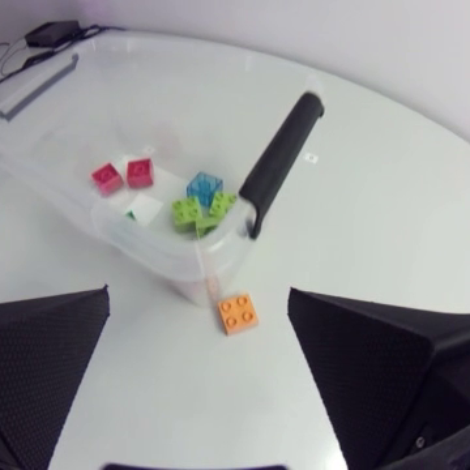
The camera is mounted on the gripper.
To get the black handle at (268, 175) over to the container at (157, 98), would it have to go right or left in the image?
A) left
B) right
A
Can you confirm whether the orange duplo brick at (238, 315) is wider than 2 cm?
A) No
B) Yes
B
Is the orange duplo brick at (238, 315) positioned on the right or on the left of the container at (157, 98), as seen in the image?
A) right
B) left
A
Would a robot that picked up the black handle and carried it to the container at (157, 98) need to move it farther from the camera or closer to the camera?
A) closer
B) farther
B
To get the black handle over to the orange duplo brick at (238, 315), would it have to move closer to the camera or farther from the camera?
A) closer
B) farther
B
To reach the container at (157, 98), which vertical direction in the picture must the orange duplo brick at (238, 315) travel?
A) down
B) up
B
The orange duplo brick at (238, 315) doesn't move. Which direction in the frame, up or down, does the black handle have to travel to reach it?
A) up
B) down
B
